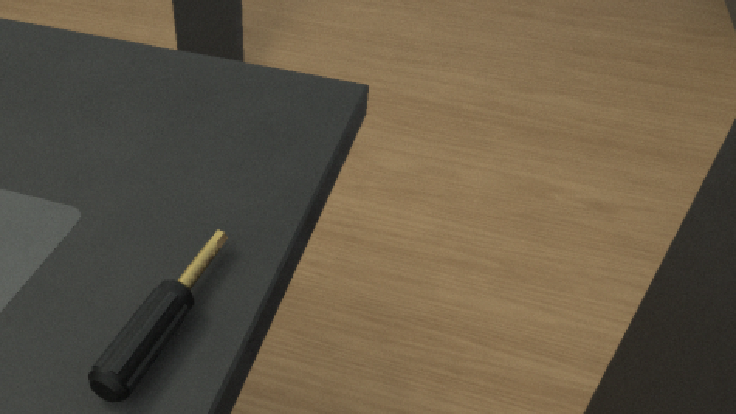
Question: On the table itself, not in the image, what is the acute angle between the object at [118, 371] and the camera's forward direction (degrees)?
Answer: 15

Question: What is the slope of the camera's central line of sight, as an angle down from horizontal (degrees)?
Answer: 40

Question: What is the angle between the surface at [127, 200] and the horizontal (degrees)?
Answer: 0

